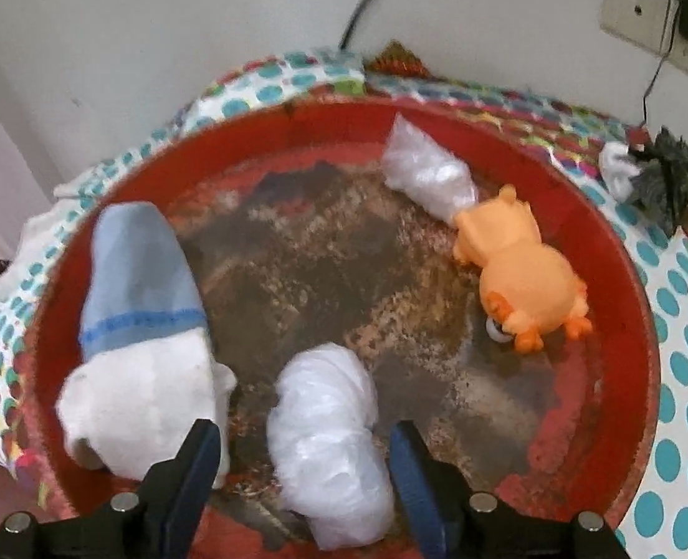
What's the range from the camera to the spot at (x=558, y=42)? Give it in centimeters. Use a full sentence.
From the viewpoint of this photo, the spot at (x=558, y=42) is 31.8 cm away.
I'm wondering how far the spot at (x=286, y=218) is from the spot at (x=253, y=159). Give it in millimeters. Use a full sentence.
A string stretched from the spot at (x=253, y=159) to the spot at (x=286, y=218) would measure 72 mm.
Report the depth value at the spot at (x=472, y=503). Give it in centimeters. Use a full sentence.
Along the camera's viewing axis, the spot at (x=472, y=503) is 7.1 cm out.
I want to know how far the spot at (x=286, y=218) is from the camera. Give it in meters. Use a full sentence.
Looking through the camera, the spot at (x=286, y=218) is about 0.237 m away.
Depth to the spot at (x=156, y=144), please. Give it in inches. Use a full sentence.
Looking through the camera, the spot at (x=156, y=144) is about 18.9 in away.
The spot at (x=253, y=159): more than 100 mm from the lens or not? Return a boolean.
True
